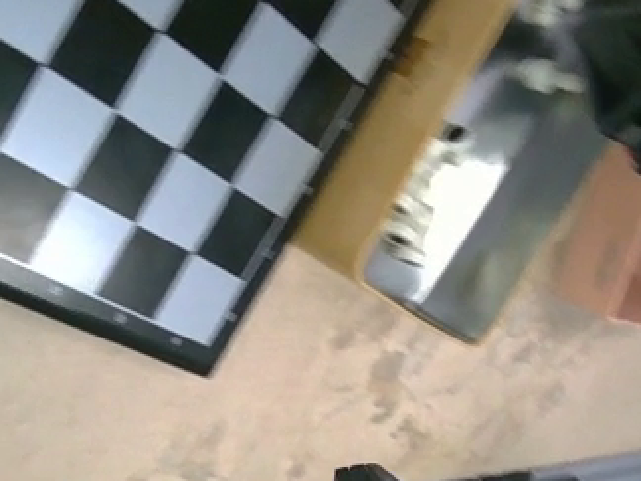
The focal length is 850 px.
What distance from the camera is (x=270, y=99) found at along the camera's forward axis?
34.2cm

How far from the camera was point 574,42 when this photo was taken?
0.427 m

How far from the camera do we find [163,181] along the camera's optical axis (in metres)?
0.323

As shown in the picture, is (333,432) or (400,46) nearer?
(400,46)

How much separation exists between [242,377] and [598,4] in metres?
0.256

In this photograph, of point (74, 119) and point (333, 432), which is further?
point (333, 432)

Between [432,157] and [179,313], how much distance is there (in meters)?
0.151

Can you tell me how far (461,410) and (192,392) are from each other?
218 mm

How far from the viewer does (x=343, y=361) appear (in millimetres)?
455

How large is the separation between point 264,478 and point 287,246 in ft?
0.474

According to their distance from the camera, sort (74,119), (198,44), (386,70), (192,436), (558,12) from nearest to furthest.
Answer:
(74,119) < (198,44) < (386,70) < (192,436) < (558,12)

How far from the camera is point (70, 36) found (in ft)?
0.919

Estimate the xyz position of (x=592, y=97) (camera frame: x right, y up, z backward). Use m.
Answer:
(0.118, 0.061, -0.400)

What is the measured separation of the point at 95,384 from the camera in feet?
1.167

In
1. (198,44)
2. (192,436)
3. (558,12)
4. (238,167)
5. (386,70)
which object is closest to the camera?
(198,44)

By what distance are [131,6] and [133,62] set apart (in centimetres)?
1.8

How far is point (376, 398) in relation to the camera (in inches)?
19.16

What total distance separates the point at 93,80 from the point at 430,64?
0.480 feet

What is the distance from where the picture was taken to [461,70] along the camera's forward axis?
0.361m

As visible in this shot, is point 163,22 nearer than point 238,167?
Yes

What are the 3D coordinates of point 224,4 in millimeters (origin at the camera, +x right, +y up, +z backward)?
(-36, 84, -313)

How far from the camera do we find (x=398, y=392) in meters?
0.498

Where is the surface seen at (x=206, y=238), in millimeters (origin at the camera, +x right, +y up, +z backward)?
(-47, 0, -347)
